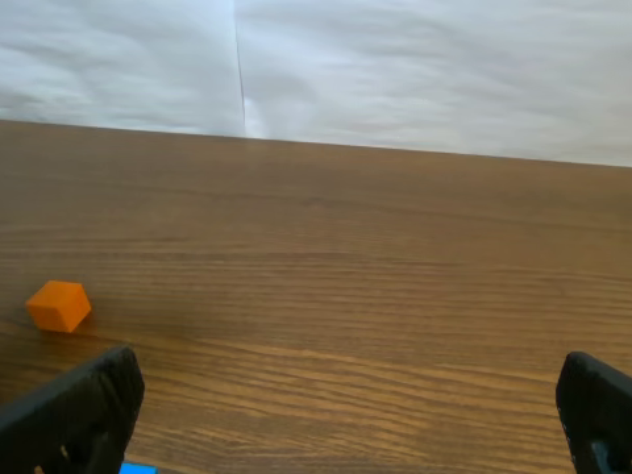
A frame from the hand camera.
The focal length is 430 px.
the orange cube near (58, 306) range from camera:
0.311 meters
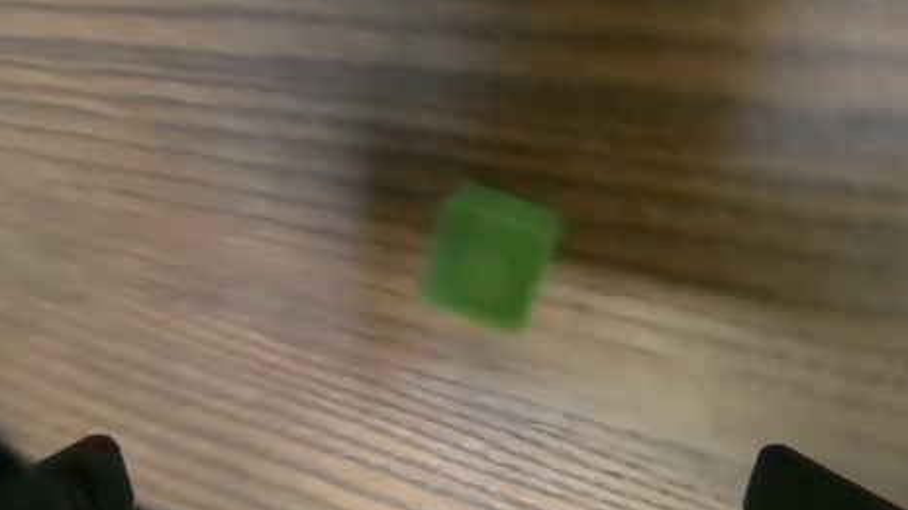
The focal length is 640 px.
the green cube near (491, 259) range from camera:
0.144 meters
